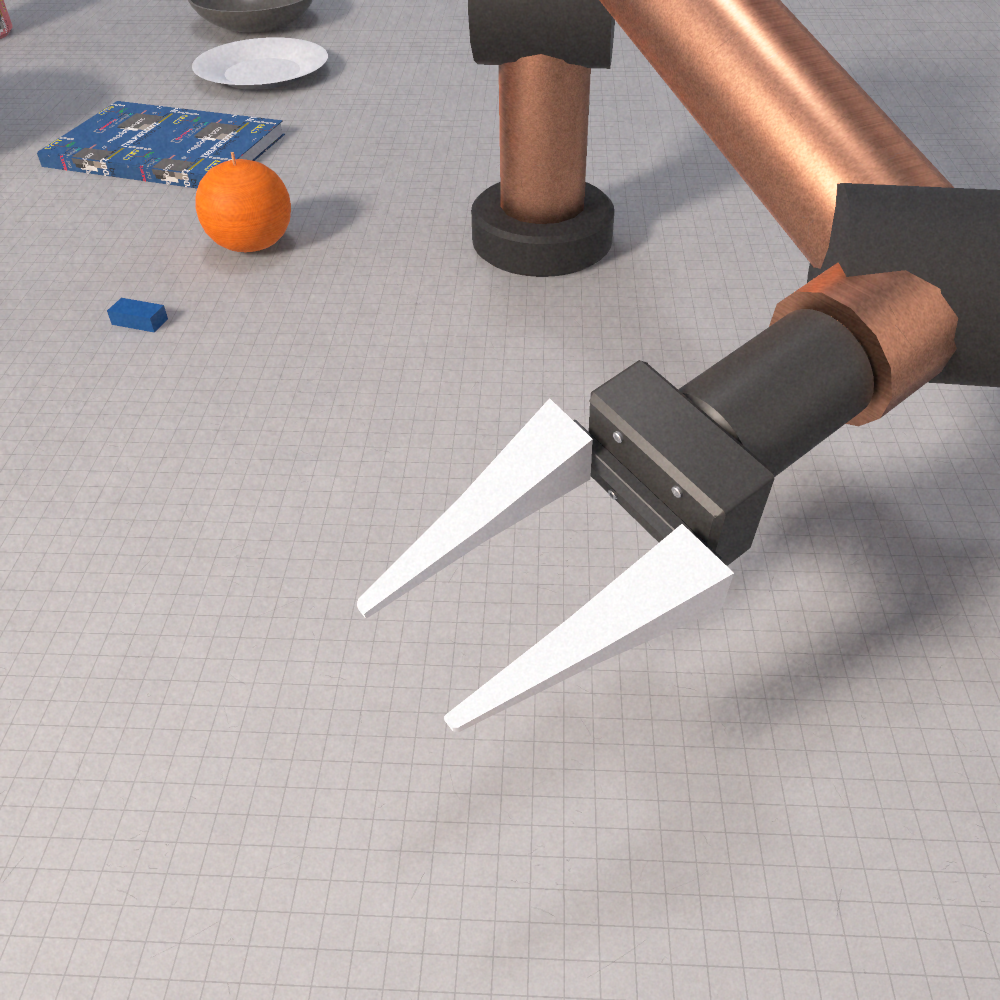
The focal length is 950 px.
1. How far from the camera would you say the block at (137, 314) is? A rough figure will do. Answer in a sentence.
The block at (137, 314) lies at roughly 702mm from the camera.
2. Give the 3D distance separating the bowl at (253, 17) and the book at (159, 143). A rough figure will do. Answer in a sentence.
The Euclidean distance from the bowl at (253, 17) to the book at (159, 143) measures 330mm.
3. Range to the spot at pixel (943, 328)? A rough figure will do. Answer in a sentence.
The spot at pixel (943, 328) has a depth from the camera of 403mm.
